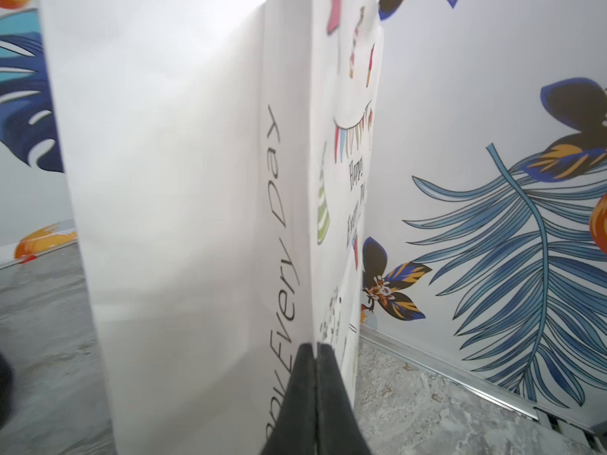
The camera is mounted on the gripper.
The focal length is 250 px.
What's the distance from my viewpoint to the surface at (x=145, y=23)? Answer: 8.0 centimetres
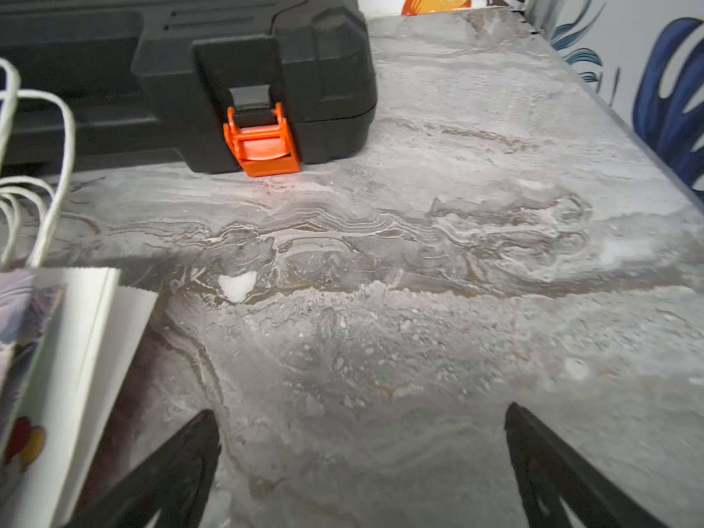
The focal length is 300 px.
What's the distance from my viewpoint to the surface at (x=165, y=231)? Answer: 19.7 centimetres
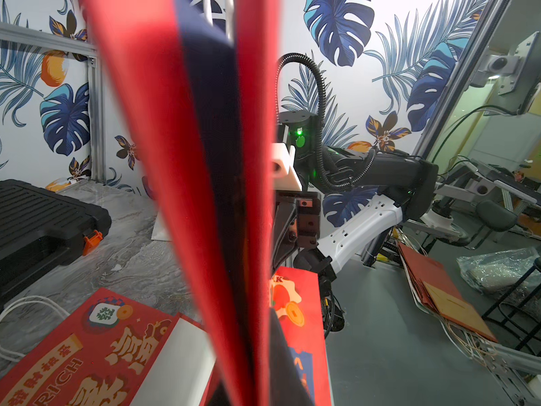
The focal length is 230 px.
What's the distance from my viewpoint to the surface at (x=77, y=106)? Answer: 68.5 centimetres
